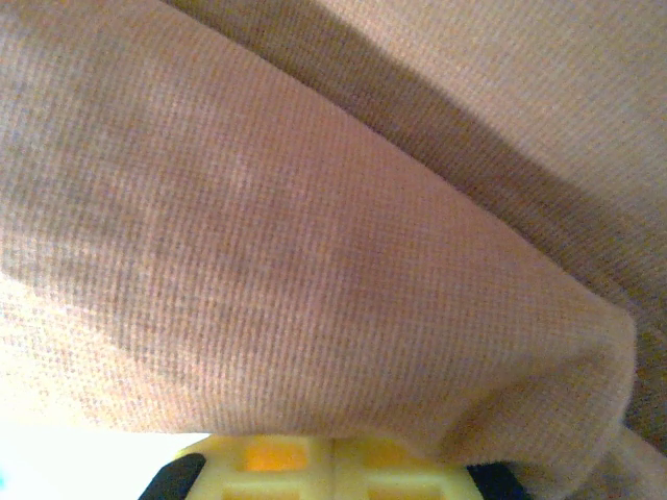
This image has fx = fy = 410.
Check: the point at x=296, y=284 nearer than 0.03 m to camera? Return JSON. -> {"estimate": false}
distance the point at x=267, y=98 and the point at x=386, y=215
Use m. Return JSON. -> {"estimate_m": 0.025}
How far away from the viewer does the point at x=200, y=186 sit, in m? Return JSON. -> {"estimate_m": 0.056}
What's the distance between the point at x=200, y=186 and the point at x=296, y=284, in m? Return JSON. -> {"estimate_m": 0.019}
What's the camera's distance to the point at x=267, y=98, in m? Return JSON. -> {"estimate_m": 0.061}
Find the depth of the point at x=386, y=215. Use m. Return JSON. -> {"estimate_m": 0.059}
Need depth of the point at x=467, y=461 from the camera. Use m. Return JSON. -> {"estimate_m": 0.062}
